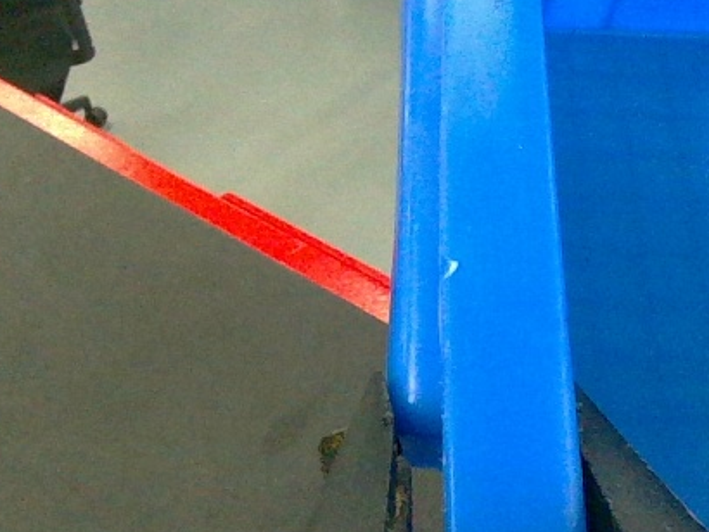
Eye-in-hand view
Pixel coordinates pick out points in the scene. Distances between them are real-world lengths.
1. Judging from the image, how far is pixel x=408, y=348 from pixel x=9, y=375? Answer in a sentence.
I get 434 mm.
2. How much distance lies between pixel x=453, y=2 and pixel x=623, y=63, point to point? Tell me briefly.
Best guess: 210 mm.
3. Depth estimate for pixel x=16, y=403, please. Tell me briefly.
438 mm, roughly.
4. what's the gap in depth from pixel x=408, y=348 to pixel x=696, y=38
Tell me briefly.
Roughly 202 mm farther from the camera.
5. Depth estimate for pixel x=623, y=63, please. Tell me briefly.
286 mm.
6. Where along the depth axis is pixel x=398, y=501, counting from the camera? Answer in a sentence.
It's 89 mm away.
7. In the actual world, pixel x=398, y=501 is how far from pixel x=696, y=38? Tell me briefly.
approx 278 mm
